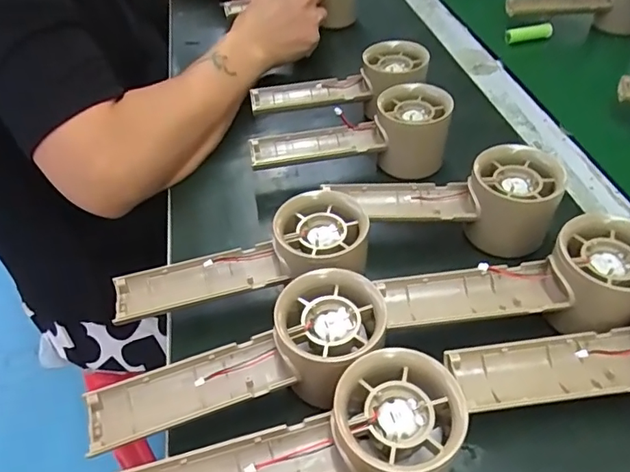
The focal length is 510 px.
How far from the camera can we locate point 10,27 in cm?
35.9

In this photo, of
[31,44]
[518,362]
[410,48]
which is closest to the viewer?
[518,362]

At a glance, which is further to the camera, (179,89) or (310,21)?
(310,21)

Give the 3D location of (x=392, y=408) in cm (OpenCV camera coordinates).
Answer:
(3.5, 7.9, 23.1)

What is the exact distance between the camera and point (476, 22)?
810 mm

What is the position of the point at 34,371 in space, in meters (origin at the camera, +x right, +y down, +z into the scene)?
(-0.709, 0.342, 1.277)

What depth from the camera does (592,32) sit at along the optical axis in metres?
0.60

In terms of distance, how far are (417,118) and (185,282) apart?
21.4cm

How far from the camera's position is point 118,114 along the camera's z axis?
0.36 m

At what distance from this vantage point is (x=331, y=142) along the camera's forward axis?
411 millimetres

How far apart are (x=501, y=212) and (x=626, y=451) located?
0.15 meters

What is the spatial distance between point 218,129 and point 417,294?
0.24 meters

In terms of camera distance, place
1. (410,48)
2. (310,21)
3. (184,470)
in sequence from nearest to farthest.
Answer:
(184,470) < (410,48) < (310,21)

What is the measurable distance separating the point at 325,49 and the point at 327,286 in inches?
16.16

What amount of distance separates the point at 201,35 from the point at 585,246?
0.54 m

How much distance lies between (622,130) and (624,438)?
326mm

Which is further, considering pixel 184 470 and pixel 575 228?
pixel 575 228

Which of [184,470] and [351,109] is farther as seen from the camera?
[351,109]

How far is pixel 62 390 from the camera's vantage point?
1.29 meters

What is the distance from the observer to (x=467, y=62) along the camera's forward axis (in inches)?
20.89

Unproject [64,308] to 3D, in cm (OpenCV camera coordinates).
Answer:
(-32.7, 9.4, 66.0)

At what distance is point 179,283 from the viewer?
0.32 meters

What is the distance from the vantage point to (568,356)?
264 mm
